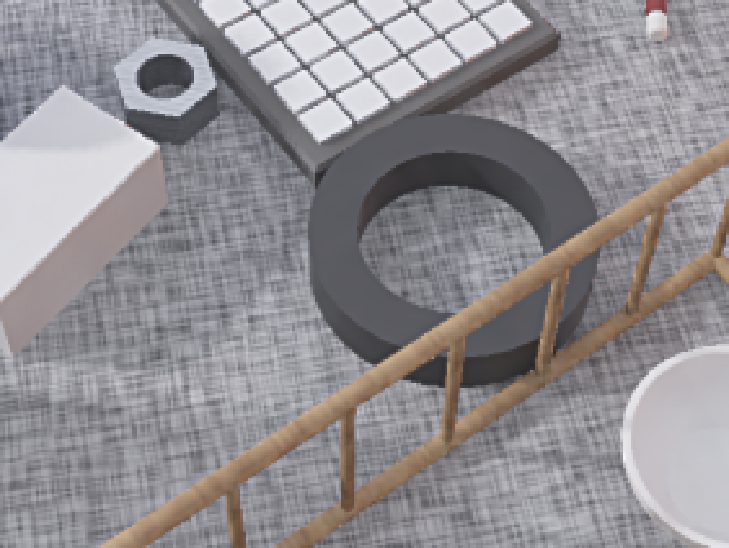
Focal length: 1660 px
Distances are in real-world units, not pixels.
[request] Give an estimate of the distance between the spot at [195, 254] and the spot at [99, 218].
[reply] 4.7 cm
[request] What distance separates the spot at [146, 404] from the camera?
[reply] 63.3 cm
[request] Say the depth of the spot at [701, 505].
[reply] 60.8 cm
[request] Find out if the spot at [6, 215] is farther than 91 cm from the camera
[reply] nope
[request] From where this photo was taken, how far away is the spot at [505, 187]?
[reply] 67.7 cm
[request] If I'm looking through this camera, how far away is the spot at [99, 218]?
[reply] 64.0 cm
